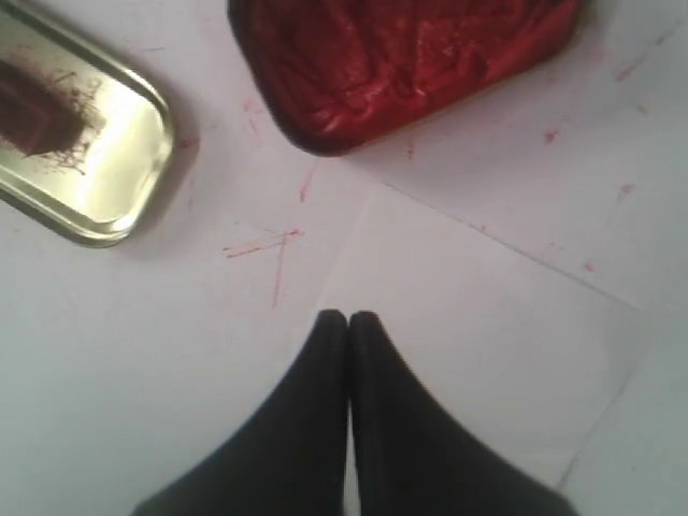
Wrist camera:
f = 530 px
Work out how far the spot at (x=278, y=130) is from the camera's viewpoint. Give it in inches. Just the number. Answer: 9.3
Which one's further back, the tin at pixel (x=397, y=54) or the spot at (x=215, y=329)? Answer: spot at (x=215, y=329)
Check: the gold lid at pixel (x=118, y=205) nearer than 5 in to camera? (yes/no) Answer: No
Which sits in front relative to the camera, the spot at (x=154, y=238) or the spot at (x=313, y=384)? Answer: spot at (x=313, y=384)
